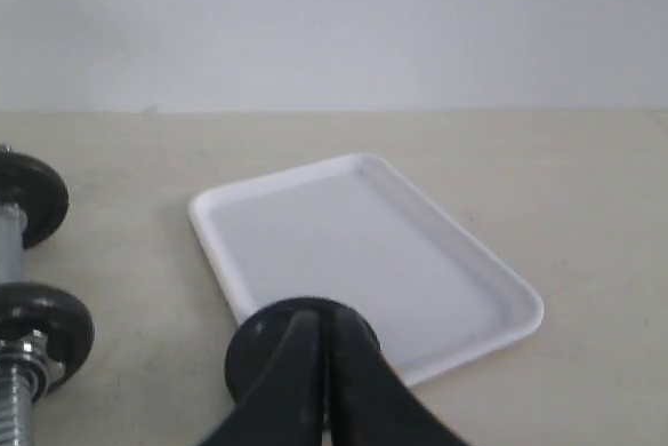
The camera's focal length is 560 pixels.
The lateral shift required before the jaws line up with the tray at (424,245) is 83 millimetres to the right.
The bar at (2,239) lies roughly 354 millimetres from the fingertips.
Seen from the wrist camera, the black plate at (250,352) sits off the gripper axis vertically, at 134 millimetres down.
To reach the black plate at (250,352), the hand has to go left.
Measured along the approach axis, the fingertips are short of the black plate at (250,352) by 184 millimetres.
